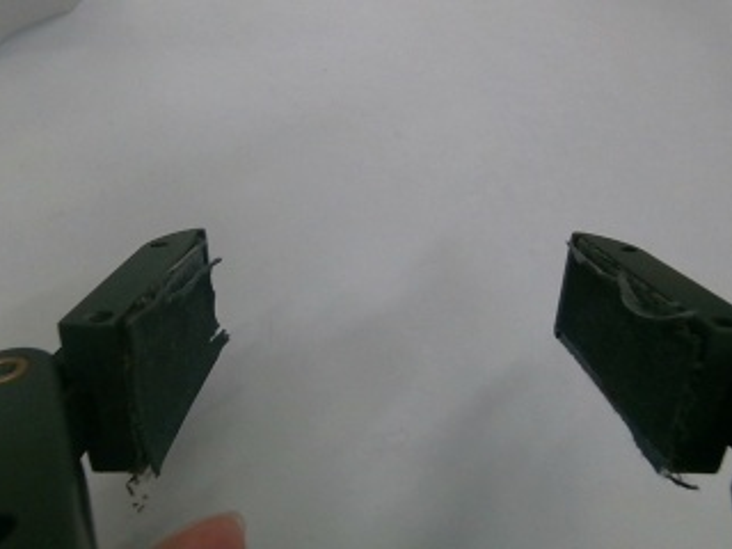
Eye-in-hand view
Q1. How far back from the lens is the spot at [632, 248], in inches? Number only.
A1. 3.7

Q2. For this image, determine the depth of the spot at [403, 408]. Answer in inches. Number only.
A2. 4.8

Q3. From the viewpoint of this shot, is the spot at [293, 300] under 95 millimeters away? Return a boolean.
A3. False

